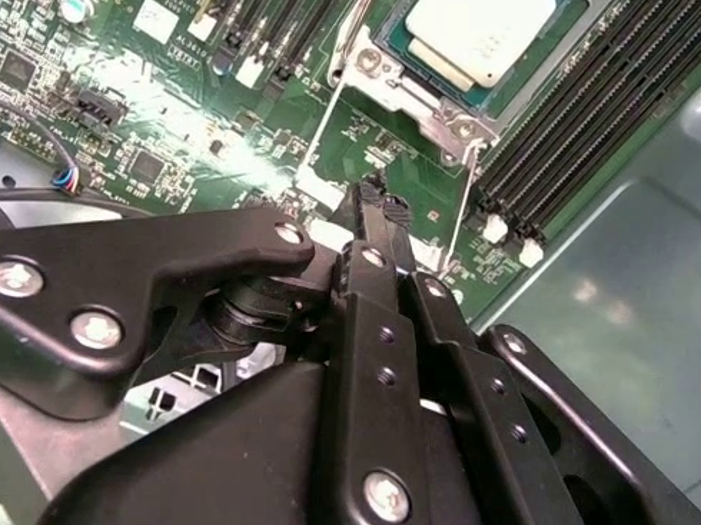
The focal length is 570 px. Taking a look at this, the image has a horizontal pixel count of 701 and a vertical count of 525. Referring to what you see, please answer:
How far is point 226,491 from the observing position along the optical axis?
0.062 metres

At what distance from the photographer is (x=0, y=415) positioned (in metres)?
0.063

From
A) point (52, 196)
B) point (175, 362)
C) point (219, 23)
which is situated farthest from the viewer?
point (52, 196)

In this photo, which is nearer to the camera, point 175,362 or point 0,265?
point 0,265

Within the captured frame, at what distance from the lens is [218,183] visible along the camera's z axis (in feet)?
0.767

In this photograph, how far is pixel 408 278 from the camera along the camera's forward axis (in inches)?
5.19

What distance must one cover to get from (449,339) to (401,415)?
0.035 meters

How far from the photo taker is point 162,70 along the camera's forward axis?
210 mm

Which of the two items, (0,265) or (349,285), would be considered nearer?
(0,265)

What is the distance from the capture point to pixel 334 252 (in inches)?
5.18

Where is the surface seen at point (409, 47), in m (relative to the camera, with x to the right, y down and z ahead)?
(0.021, -0.078, 0.204)

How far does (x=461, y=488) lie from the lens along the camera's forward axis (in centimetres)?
8.1

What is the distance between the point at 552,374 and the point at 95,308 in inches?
3.54

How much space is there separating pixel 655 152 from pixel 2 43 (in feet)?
0.840

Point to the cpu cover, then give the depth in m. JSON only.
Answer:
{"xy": [461, 126], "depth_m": 0.221}

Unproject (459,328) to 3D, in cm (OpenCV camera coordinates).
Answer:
(2.2, 1.4, 11.8)

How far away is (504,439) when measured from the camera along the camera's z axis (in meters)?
0.083
